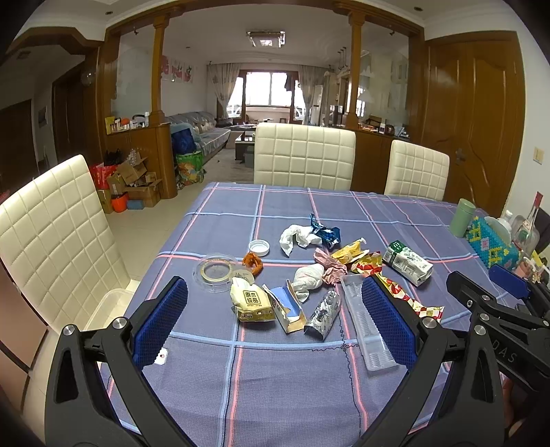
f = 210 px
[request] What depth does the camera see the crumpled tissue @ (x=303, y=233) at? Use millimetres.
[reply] around 425 millimetres
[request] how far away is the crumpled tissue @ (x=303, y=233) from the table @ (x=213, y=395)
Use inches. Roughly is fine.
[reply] around 13 inches
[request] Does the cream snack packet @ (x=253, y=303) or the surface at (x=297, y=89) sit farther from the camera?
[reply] the surface at (x=297, y=89)
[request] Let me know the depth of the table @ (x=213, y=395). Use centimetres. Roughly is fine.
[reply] around 17 centimetres
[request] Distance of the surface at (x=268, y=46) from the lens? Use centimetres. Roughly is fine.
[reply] around 339 centimetres
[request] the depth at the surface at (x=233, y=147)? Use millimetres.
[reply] around 4370 millimetres
